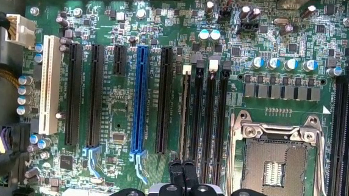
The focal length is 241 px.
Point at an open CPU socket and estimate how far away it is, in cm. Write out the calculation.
Pixel: (276, 169)
Opposite edges: (228, 158), (322, 165)
Apparent size = sqrt((322 - 228)^2 + (165 - 158)^2) = 94 px
Physical size ≈ 7.4 cm
Depth = focal length * physical size / apparent size = 241 * 7.4 / 94 = 19.0 cm
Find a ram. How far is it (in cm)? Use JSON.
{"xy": [186, 113], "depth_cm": 20.5}
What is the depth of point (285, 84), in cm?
19.8
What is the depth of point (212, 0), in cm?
20.4
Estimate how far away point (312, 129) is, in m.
0.19
